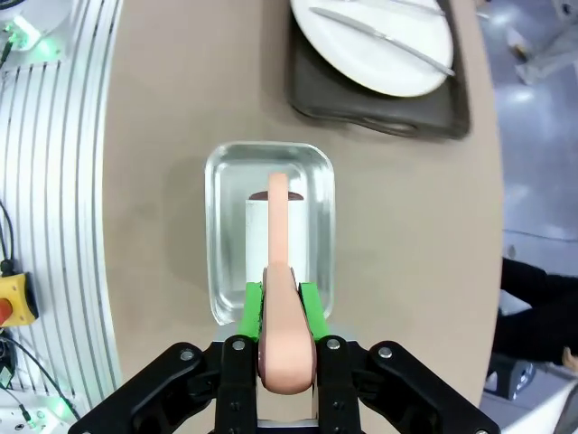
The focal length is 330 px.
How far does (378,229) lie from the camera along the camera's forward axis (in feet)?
1.348

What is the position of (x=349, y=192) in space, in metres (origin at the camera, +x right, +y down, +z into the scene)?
(0.073, -0.040, 0.399)

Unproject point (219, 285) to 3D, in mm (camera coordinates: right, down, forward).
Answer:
(-76, 65, 342)

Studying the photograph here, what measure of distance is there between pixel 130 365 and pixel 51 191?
30.6 centimetres

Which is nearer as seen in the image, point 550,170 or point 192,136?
point 192,136

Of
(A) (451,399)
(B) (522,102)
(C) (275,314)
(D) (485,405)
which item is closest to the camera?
(A) (451,399)

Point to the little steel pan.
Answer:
[221,181]

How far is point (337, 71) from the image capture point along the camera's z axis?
387mm

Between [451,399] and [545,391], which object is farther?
[545,391]

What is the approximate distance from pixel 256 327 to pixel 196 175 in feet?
0.858

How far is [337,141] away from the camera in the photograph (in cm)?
39.2

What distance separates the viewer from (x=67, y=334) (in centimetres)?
43.9

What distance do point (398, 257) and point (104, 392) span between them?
1.758 ft

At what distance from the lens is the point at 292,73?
1.189 ft

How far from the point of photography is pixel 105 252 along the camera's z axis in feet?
1.063

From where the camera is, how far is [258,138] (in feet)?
1.200

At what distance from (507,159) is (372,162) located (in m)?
1.648

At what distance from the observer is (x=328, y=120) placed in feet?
1.262
